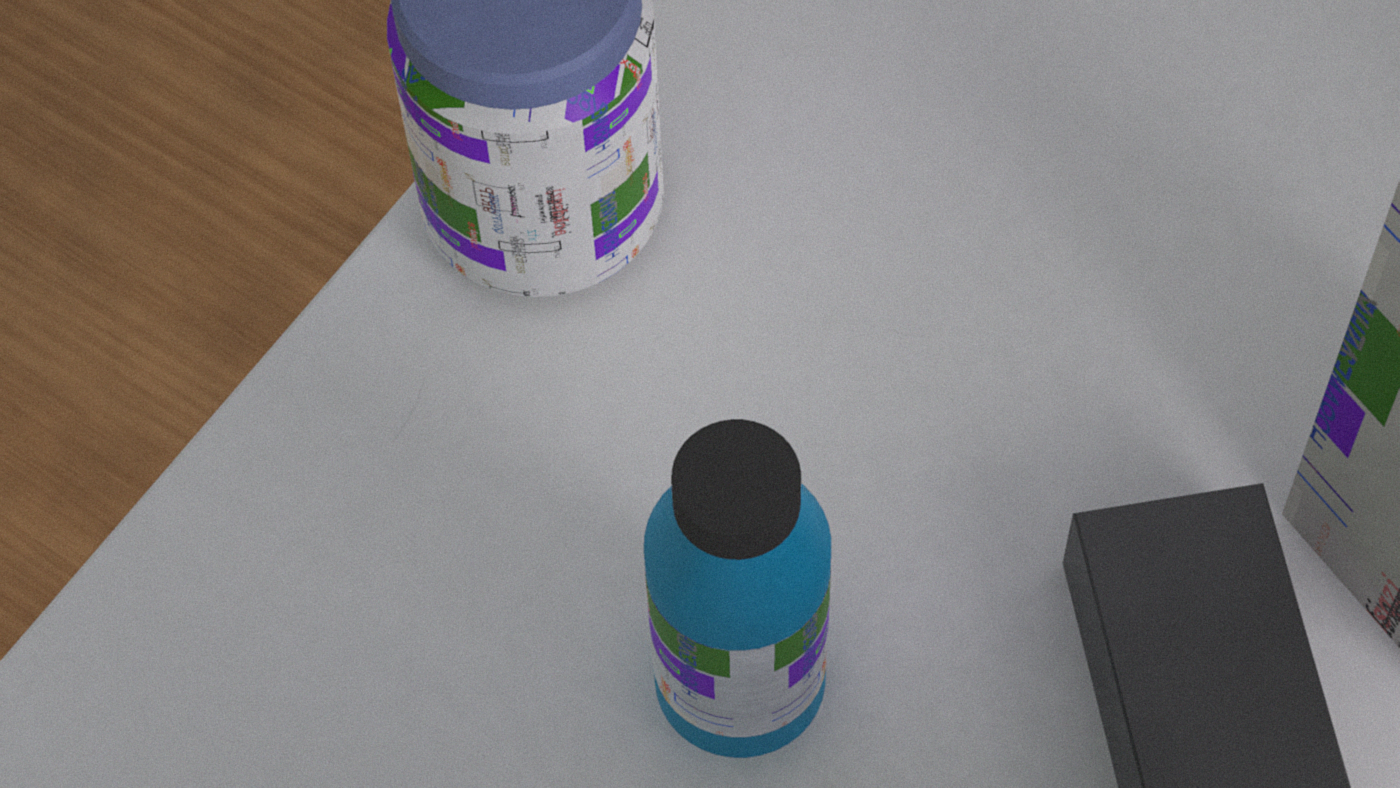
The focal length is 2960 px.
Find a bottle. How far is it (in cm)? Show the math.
Position in the image: (738, 592)
Opposite edges: (646, 588), (829, 588)
Apparent span = 829 - 646 = 183 px
Real span ≈ 4.4 cm
Distance = focal length * real span / apparent span = 2960 * 4.4 / 183 = 71.2 cm
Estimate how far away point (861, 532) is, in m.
0.80
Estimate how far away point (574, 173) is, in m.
0.78
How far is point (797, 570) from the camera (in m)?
0.70
